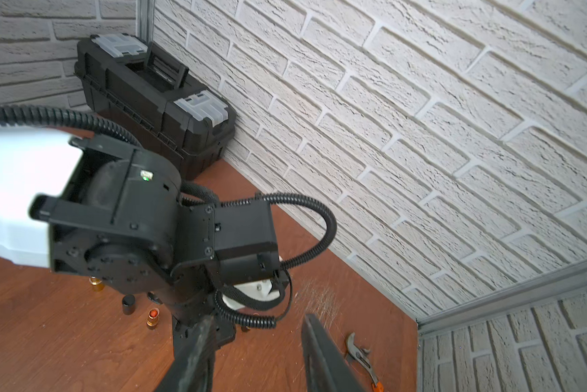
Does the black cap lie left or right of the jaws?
Left.
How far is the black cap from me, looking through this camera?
Roughly 394 mm.
